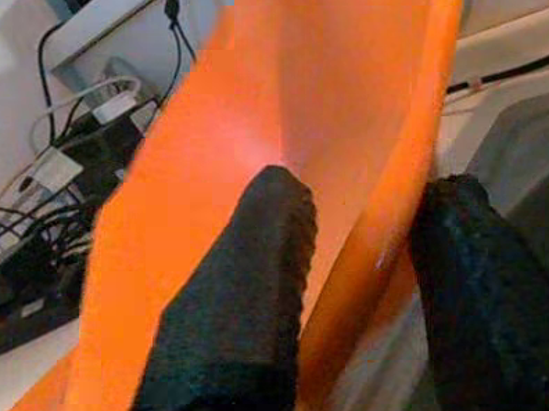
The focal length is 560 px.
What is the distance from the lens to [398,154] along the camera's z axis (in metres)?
0.09

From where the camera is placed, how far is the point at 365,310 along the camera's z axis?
0.273 feet

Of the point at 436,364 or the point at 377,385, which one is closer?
the point at 436,364

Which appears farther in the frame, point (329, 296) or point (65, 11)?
point (65, 11)

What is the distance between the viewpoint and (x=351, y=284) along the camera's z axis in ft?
0.27

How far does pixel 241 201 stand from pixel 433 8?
0.143 feet

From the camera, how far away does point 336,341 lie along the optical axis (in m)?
0.08

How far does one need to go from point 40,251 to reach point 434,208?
53.5cm

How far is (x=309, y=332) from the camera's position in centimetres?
8.3

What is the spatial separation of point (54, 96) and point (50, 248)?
347 millimetres

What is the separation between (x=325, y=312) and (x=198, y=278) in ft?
0.07

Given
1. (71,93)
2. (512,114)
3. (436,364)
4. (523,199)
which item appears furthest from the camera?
(71,93)

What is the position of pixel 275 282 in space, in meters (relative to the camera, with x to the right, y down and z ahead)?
(0.000, 0.009, 0.068)

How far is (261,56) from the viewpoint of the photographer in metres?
0.23

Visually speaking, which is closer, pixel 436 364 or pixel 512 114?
pixel 436 364

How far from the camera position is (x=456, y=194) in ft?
0.27

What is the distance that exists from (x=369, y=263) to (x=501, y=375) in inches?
1.00

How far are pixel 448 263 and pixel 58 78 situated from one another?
33.52 inches

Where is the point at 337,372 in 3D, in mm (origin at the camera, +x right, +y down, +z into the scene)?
(9, 24, 83)

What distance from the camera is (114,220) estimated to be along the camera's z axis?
26.2cm

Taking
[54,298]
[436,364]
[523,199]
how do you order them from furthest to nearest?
[54,298] > [523,199] > [436,364]

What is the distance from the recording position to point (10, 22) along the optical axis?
0.80 m

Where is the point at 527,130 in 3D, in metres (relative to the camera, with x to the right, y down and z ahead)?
(0.158, -0.046, 0.332)
